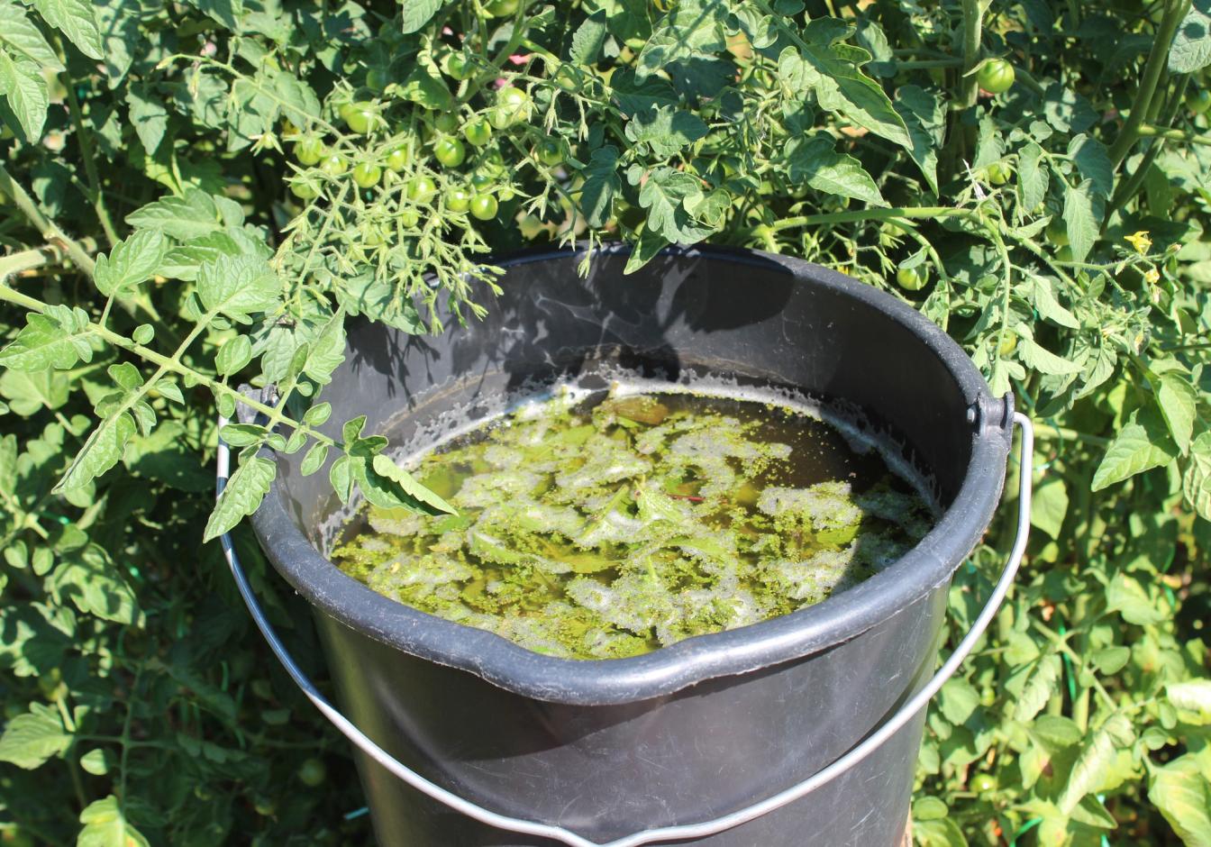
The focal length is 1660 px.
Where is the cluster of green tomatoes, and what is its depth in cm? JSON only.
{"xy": [421, 155], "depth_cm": 84.5}
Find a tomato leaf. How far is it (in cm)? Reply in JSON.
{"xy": [241, 495], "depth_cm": 67.1}
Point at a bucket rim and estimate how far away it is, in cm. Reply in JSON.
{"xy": [712, 645], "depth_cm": 61.7}
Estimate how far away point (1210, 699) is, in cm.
94.8
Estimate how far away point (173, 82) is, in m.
0.84
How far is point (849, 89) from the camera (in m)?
0.72
